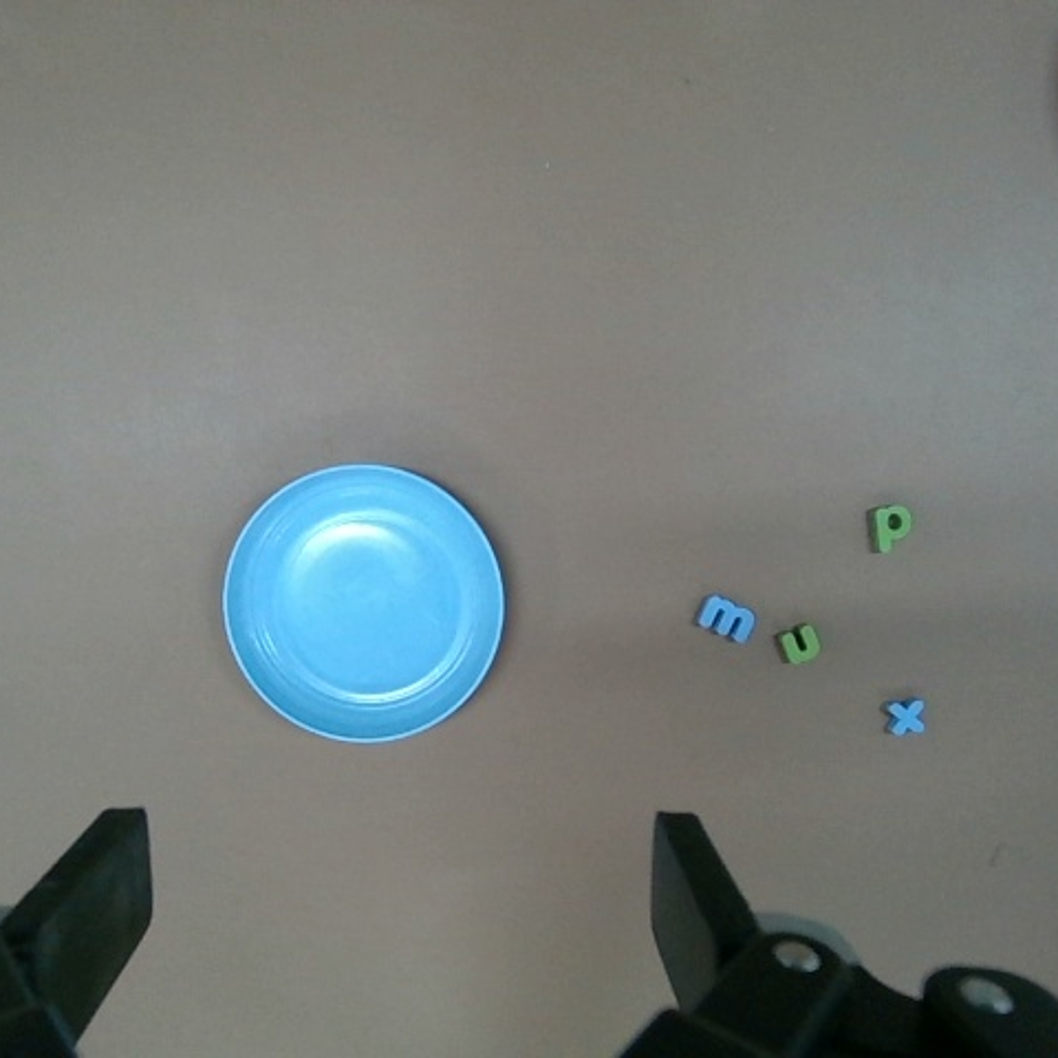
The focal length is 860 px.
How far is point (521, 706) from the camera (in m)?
0.631
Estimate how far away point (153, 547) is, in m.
0.631
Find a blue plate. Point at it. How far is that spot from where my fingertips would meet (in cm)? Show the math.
Where the fingertips would meet: pixel (400, 861), depth ≈ 16.4 cm
Blue plate: pixel (364, 602), depth ≈ 62.4 cm
Forward = object depth − fingertip depth = 62.4 − 16.4 = 46.0 cm
Right of the fingertips ≈ -5.5 cm
Down from the fingertips ≈ -1.5 cm
Distance = √(forward² + right² + down²) = √(46.0² + (-5.5)² + (-1.5)²) = 46.4 cm
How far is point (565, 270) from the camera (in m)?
0.603
